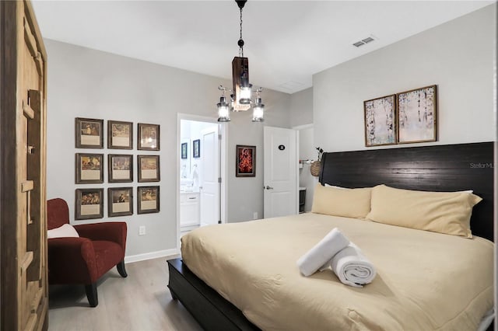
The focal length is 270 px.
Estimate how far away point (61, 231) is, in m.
2.650
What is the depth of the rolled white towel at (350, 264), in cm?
131.6
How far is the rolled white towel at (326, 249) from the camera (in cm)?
144.9
